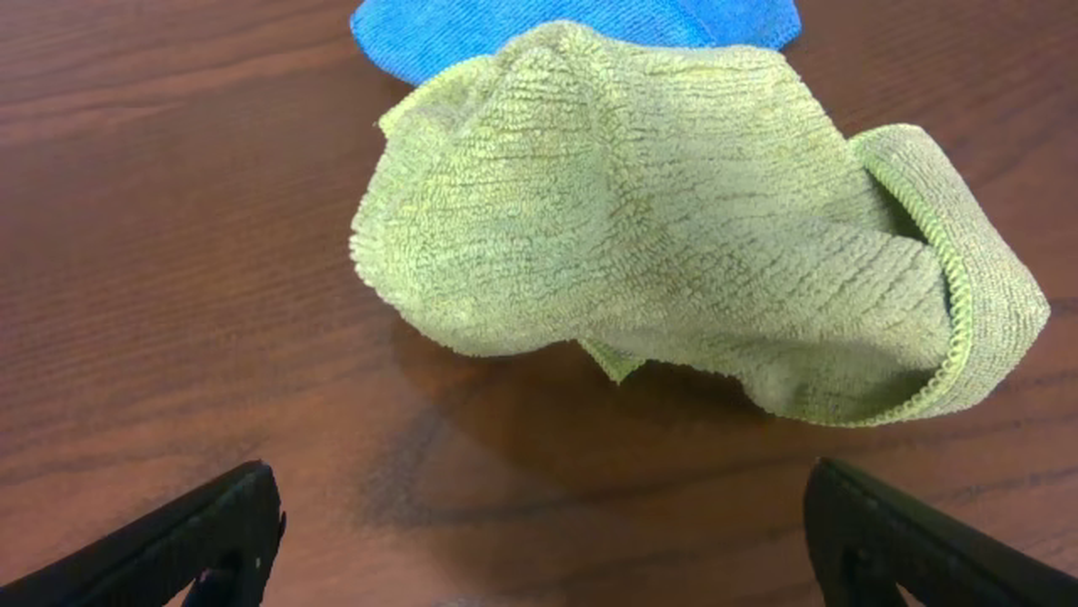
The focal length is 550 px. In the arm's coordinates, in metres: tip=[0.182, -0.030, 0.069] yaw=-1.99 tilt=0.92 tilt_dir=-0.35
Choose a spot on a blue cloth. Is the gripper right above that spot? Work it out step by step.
Blue cloth: at (416, 34)
Where the gripper would land: (557, 540)
Offset right in the picture ≈ -0.057 m
Offset up in the picture ≈ 0.201 m
Picture right, in the arm's axes = (cos(yaw), sin(yaw)) = (cos(-1.99), sin(-1.99)) = (-0.407, -0.913)
Picture up, in the arm's axes = (-sin(yaw), cos(yaw)) = (0.913, -0.407)
Move = offset right · picture right + offset up · picture up = -0.057 · (-0.407, -0.913) + 0.201 · (0.913, -0.407) = (0.207, -0.030) m
New position = tip + move = (0.182, -0.030) + (0.207, -0.030) = (0.389, -0.060) m
Length of the move = √(0.207² + (-0.030)²) = 0.209 m
Lined up (within 0.02 m)? 0.209 ≥ 0.02, so no
